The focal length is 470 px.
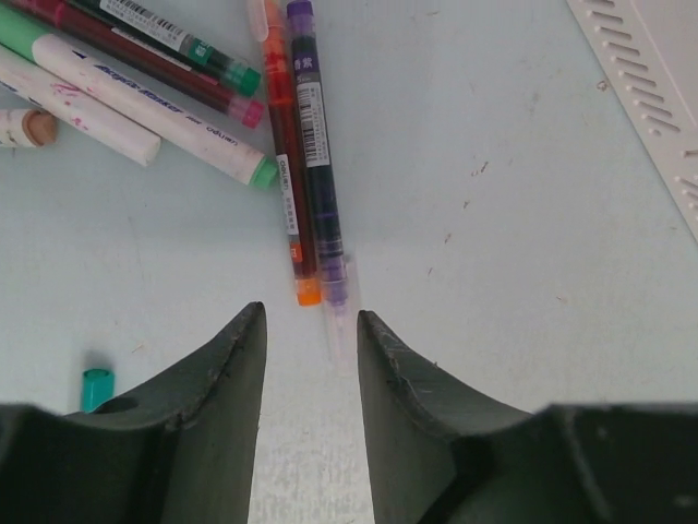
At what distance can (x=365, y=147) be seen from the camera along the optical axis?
183 millimetres

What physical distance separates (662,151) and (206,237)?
0.182m

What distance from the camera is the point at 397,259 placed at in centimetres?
19.2

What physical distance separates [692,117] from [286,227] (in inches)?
5.88

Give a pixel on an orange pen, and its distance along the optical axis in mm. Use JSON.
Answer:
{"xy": [288, 163], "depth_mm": 174}

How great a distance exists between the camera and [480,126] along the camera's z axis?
0.616 feet

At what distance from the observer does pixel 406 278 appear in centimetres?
19.4

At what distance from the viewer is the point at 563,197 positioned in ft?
0.647

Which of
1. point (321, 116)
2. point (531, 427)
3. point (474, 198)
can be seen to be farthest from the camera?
point (474, 198)

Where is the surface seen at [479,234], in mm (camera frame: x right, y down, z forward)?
(52, -11, 195)

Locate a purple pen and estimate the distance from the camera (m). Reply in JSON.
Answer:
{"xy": [320, 163], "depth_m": 0.173}

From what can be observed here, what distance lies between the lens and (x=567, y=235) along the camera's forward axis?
200 millimetres

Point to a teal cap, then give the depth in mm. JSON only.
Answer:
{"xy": [97, 389], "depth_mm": 176}

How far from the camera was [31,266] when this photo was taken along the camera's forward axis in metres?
0.172

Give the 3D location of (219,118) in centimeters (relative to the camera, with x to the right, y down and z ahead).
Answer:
(-4.9, -5.4, 17.3)

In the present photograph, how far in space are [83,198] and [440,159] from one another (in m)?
0.139

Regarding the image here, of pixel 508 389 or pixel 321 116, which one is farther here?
pixel 508 389

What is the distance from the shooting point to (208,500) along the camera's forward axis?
0.070 meters

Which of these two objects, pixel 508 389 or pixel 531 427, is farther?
pixel 508 389

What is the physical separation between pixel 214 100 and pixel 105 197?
5.6 centimetres
